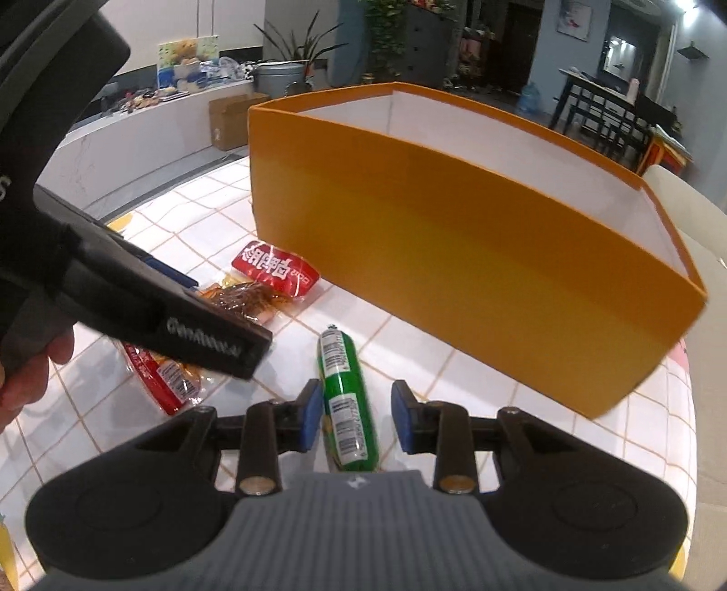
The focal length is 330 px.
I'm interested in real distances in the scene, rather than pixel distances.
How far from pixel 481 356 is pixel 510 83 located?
5841mm

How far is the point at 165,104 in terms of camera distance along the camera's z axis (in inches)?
44.52

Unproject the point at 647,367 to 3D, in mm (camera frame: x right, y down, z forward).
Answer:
(157, 32, 132)

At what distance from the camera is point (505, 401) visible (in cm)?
18.1

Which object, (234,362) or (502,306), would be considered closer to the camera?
(234,362)

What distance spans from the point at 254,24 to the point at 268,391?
2.205 m

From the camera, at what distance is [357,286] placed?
0.223 m

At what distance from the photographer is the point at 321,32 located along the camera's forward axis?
1891 millimetres

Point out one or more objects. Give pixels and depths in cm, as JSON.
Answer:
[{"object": "green sausage stick", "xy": [347, 400], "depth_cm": 12.8}]

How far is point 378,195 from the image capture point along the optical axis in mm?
172

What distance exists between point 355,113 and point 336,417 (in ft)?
0.876

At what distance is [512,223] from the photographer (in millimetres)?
141

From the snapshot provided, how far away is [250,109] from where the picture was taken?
182 mm

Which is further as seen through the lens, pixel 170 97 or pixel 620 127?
pixel 620 127

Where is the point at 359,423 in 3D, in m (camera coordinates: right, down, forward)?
(0.001, 0.043, 0.122)

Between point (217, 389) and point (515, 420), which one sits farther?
point (217, 389)

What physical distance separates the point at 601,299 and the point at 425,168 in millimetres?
106

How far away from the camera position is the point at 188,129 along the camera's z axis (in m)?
1.317
